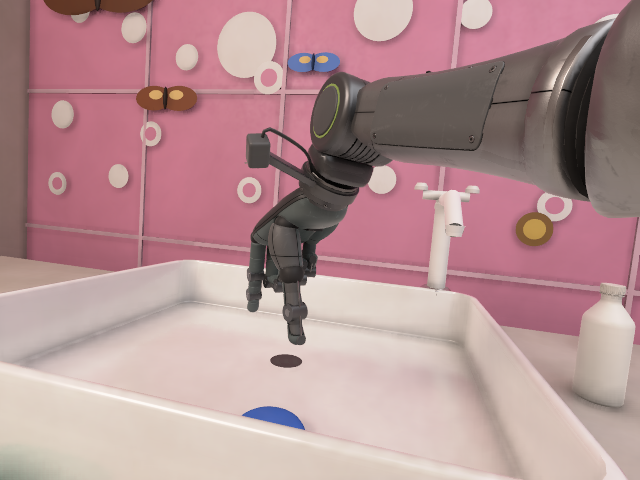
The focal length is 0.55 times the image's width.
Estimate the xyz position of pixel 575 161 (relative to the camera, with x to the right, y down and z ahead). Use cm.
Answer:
(10.5, -3.2, 14.9)

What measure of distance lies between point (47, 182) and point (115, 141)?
1.334 feet

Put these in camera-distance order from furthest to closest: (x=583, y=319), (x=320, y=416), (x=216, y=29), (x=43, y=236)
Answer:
(x=43, y=236), (x=216, y=29), (x=583, y=319), (x=320, y=416)

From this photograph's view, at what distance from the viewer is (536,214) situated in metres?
1.161

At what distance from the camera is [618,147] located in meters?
0.129

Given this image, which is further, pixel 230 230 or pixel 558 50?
pixel 230 230

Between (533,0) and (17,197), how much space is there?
2.157 metres

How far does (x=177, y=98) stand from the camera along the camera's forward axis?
4.694ft

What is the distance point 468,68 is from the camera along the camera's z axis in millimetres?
206

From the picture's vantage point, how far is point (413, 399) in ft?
1.757

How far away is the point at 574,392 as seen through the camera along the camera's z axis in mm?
635

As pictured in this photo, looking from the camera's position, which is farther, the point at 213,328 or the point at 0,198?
the point at 0,198

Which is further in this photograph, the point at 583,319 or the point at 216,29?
the point at 216,29

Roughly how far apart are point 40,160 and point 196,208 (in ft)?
2.672

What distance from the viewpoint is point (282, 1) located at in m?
1.326

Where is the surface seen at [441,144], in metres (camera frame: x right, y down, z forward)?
(0.073, -0.057, 0.216)

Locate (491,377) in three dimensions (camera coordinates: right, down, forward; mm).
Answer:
(255, 204, 537)

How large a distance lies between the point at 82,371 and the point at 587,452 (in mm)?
616

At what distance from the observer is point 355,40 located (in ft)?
4.177

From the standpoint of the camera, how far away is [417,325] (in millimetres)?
816

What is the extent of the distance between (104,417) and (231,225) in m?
1.176

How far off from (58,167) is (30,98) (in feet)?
1.118

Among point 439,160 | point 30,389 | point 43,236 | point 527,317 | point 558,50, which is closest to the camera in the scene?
point 558,50
